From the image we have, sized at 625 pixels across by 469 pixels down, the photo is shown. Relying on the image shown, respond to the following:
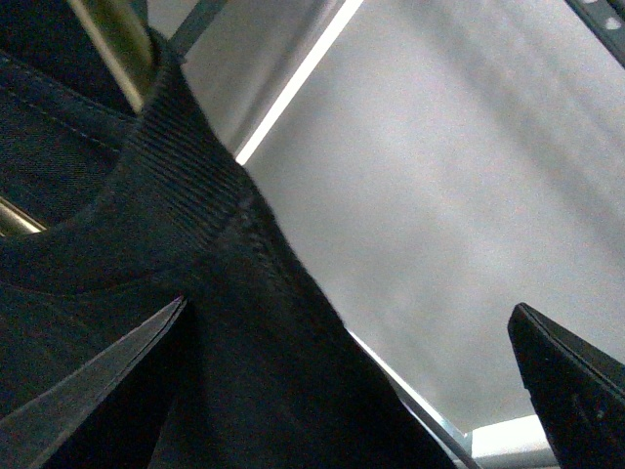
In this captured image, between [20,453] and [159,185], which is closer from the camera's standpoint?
[20,453]

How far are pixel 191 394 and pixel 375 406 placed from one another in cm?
4.6

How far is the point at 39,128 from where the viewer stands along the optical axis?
96 millimetres

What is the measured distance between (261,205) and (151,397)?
44 millimetres

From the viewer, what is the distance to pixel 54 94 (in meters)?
0.091

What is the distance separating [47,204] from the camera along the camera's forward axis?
4.12 inches

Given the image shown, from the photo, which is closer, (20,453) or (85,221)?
(20,453)

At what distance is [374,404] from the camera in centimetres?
7.9

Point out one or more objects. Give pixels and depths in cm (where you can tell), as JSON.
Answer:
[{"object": "ribbed collar", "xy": [186, 195], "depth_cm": 7.5}, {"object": "brass-coloured hanger bar", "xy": [117, 39]}]

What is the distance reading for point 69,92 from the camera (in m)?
0.090

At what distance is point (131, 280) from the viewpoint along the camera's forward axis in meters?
0.093

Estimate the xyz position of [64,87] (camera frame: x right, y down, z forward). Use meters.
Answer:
(-0.058, -0.036, 0.091)

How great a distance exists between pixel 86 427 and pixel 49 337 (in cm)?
6.7

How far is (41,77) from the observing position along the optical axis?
9.1 centimetres

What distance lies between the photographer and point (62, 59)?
93 mm

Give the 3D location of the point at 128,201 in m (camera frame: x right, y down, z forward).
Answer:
(-0.038, -0.008, 0.081)
